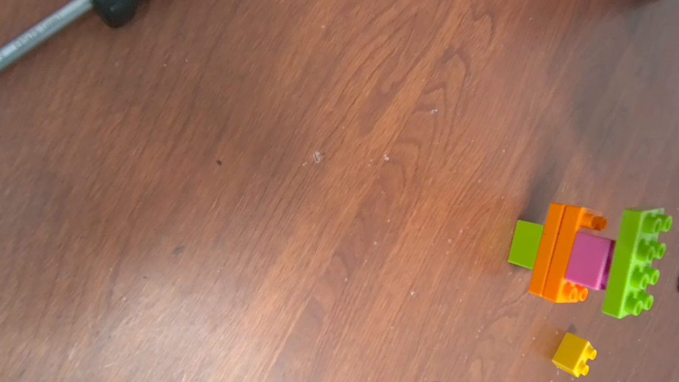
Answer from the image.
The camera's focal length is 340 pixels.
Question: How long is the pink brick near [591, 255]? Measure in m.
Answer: 0.033 metres.

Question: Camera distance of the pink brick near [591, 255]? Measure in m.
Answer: 0.234 metres.

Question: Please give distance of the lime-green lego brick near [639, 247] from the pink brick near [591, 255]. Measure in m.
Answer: 0.026 metres.

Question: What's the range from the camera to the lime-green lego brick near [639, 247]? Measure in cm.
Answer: 22.4 centimetres.

